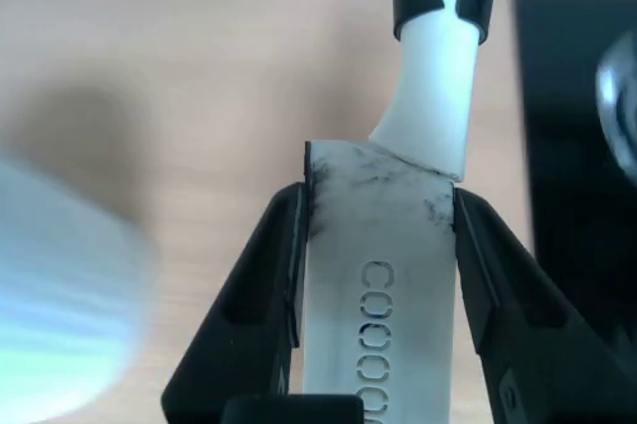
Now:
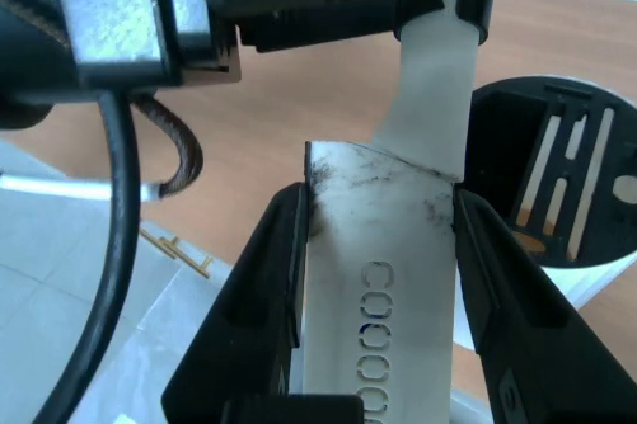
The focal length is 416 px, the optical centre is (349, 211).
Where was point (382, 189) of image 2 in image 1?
moved
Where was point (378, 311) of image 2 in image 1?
moved
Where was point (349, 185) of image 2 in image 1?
moved
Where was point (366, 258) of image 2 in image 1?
moved
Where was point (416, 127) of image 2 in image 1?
moved
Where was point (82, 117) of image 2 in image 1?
out of view
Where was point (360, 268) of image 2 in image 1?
moved
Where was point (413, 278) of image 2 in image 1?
moved
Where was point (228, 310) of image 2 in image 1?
on the gripper
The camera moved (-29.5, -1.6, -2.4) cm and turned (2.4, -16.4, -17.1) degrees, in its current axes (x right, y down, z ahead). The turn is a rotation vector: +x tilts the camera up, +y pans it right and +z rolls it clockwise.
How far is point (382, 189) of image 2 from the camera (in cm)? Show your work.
In image 1: it moved, so can't triangulate
Estimated depth: about 12.5 cm
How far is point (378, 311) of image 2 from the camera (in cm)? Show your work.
In image 1: it moved, so can't triangulate
Estimated depth: about 12.1 cm
